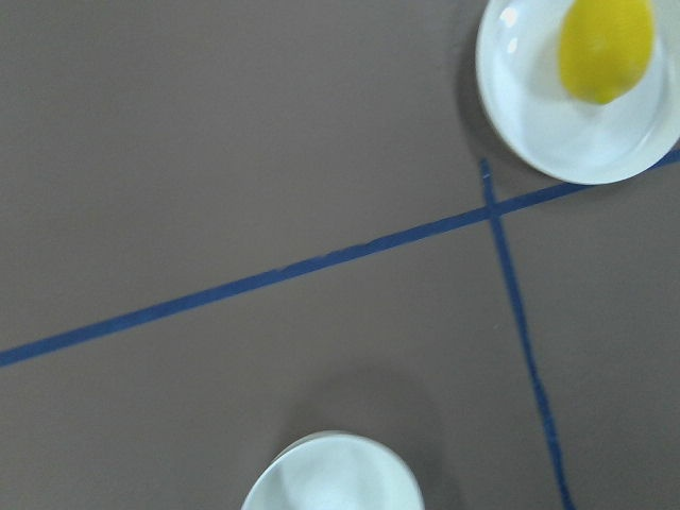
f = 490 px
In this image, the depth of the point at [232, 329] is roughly 0.351 m.
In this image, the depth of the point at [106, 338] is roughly 0.340 m.
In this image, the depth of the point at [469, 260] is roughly 0.375 m.
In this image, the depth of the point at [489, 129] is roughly 0.378 m.
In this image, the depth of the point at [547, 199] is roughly 0.382 m.
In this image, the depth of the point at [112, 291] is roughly 0.341 m.
